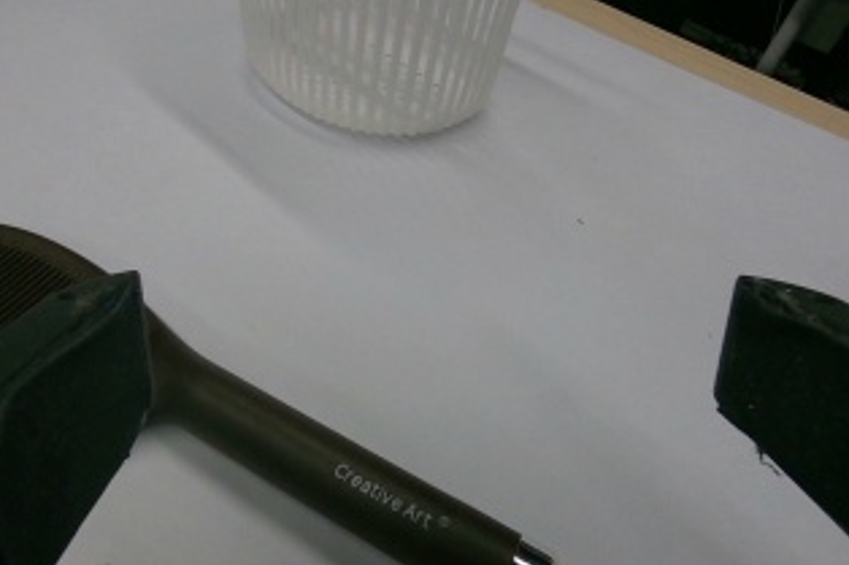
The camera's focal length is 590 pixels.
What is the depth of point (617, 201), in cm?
25.0
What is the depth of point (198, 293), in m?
0.194
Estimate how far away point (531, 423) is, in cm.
17.4
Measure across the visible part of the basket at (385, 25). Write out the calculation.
Real size ≈ 11.5 cm
Edge pixels: (244, 35), (506, 35)
Apparent size = 506 - 244 = 262 px
